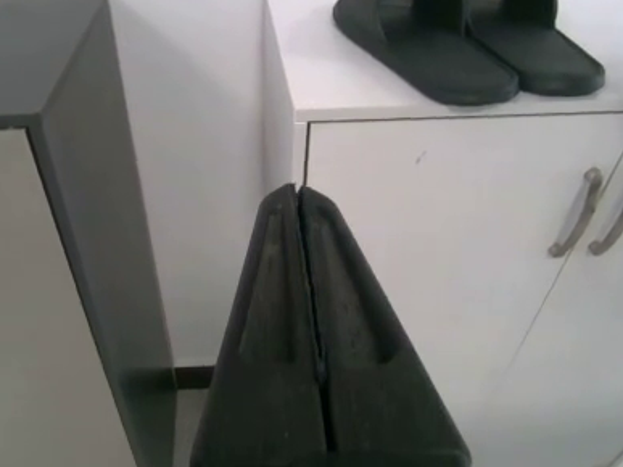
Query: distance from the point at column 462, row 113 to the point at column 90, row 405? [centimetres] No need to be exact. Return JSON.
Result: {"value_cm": 48}
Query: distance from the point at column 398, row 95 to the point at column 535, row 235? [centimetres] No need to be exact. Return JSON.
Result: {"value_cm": 19}
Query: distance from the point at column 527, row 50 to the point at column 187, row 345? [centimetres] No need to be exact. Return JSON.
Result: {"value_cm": 76}
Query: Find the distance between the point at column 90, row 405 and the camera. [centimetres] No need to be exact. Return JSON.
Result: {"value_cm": 56}
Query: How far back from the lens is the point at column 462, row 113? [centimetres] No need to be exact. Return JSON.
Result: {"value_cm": 39}
